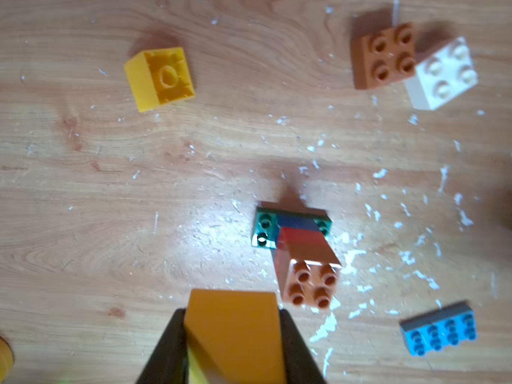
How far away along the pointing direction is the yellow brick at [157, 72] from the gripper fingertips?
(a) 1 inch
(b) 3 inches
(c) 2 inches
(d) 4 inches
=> (d)
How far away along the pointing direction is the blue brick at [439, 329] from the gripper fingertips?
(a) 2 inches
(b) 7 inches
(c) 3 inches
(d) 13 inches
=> (c)
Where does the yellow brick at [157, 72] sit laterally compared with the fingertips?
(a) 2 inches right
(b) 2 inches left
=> (b)
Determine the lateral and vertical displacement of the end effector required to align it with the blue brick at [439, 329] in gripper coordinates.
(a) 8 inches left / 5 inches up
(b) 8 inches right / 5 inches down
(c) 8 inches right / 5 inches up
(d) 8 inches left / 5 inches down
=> (b)
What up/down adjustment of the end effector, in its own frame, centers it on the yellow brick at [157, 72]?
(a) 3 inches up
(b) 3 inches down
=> (a)
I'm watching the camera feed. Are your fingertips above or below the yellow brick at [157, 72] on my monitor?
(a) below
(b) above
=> (a)
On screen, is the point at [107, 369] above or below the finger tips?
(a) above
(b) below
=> (b)
